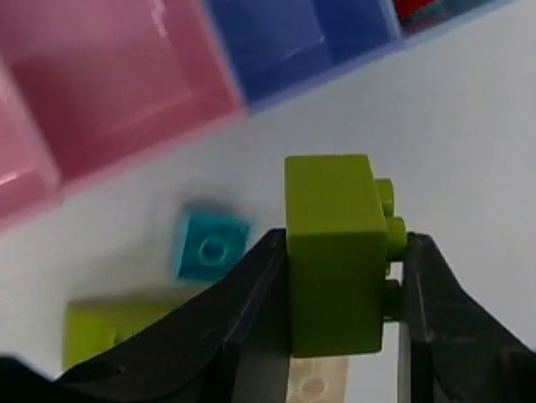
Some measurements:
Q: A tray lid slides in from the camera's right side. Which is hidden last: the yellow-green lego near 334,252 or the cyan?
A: the cyan
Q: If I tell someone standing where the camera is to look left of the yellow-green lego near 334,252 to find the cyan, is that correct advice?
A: yes
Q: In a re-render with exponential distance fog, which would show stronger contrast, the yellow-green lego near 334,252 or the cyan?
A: the yellow-green lego
